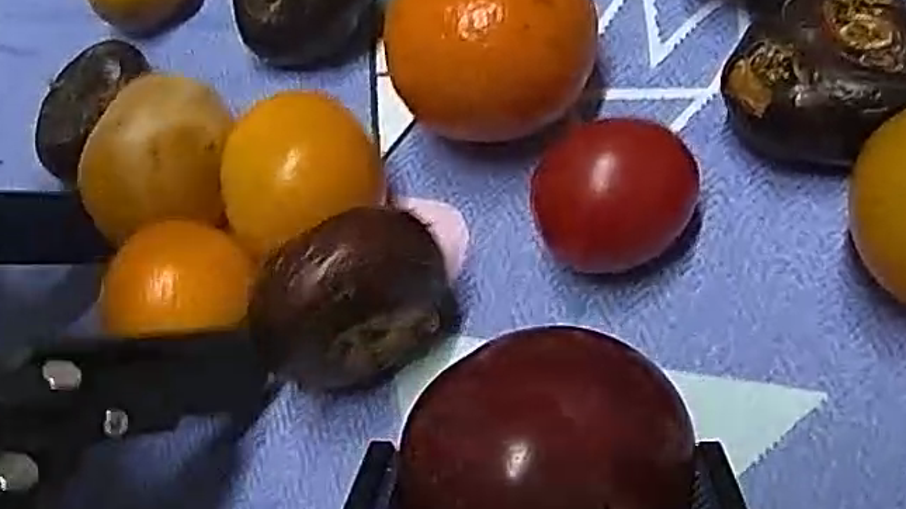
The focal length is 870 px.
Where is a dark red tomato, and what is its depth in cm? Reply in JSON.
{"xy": [545, 466], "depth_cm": 10.2}
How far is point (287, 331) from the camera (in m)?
0.150
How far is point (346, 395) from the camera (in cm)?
17.3
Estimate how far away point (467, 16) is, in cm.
16.3
